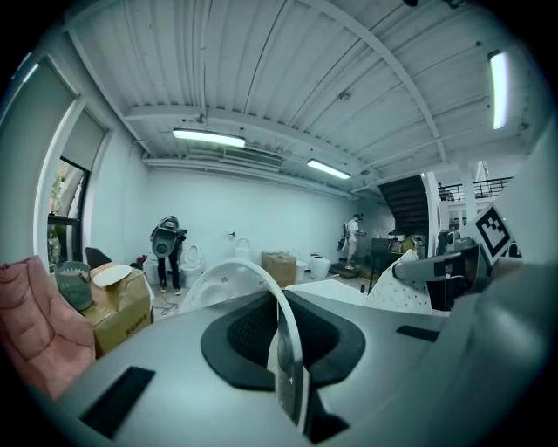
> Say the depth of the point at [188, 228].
Close to 2.7 metres.
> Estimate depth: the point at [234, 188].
Roughly 3.2 metres.
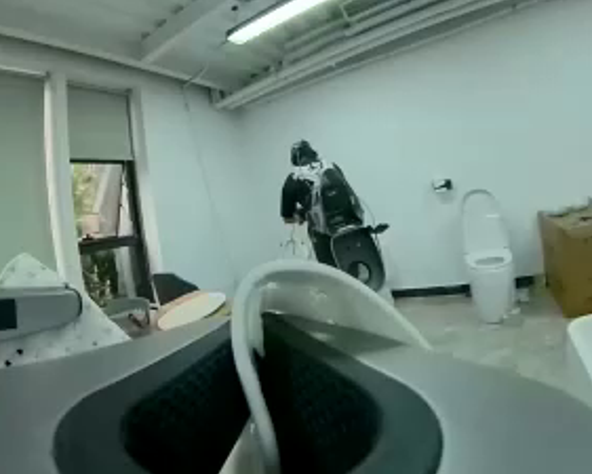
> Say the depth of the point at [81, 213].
Close to 2.5 metres.
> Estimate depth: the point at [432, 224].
Roughly 3.1 metres.
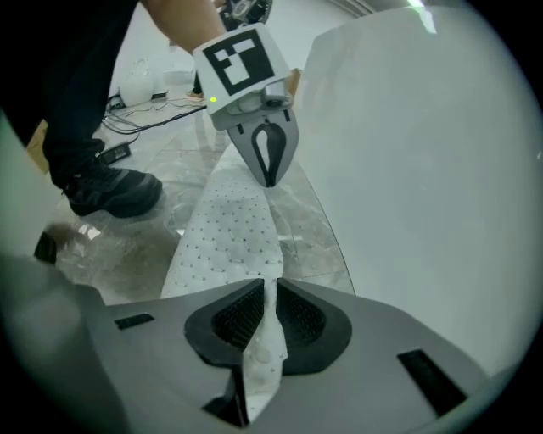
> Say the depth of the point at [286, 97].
Close to 0.1 metres.
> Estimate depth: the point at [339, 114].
Roughly 0.3 metres.
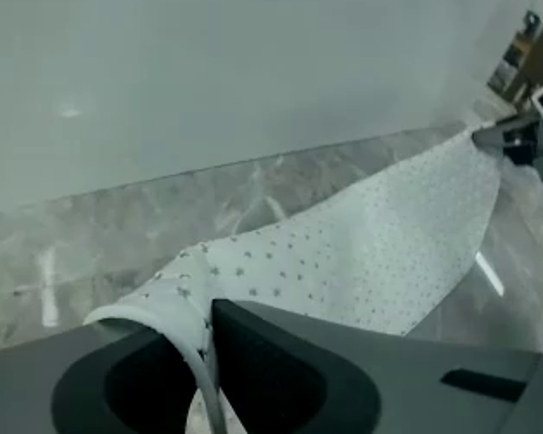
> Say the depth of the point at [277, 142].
Close to 0.4 metres.
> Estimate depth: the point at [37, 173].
Roughly 0.2 metres.
